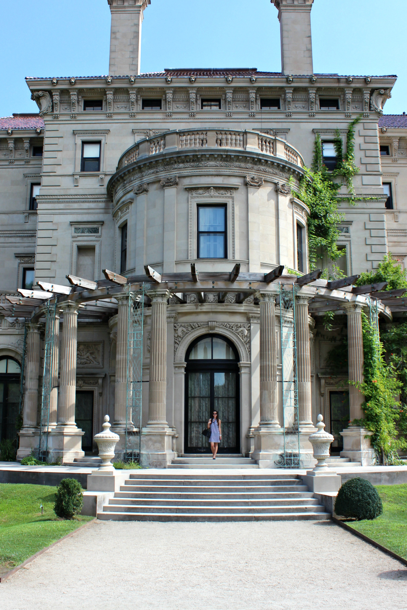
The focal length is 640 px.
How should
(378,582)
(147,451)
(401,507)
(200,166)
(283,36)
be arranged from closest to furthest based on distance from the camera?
(378,582) → (401,507) → (147,451) → (200,166) → (283,36)

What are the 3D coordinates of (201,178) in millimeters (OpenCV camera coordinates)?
(-60, -4828, 24472)

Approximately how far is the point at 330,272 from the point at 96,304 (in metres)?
10.6

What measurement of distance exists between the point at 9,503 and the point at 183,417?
7.76m

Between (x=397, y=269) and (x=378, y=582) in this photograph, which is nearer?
(x=378, y=582)

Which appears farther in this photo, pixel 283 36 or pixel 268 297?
pixel 283 36

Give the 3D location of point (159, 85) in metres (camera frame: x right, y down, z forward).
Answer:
(-2.12, -10.50, 30.42)

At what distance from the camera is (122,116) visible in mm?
30922

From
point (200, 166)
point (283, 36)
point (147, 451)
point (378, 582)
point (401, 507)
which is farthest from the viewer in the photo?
point (283, 36)

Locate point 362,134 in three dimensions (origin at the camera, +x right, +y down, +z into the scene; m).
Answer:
(7.69, -8.27, 30.83)

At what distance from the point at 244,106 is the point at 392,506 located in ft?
68.5

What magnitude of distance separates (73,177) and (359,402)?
55.8 feet

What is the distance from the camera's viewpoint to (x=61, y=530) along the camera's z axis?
13.4 metres

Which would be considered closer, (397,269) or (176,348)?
(176,348)

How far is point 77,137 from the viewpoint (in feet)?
102

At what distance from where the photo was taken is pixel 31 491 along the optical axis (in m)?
17.8

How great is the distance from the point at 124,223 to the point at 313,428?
38.2 ft

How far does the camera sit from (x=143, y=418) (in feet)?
76.2

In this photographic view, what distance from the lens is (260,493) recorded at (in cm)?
1664

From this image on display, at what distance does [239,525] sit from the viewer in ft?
48.4

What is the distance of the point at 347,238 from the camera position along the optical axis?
2972 cm

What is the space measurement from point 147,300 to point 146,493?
887 centimetres

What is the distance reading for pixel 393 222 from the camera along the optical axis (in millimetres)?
33319
